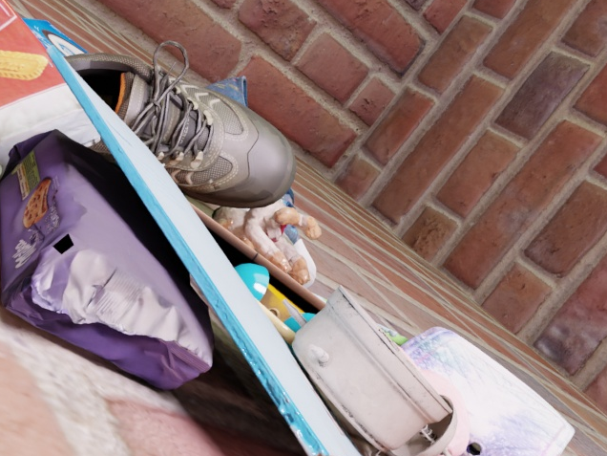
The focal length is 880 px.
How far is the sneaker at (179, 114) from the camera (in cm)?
69.4
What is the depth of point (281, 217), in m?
0.860
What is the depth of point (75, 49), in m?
0.895
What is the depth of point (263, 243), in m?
0.778
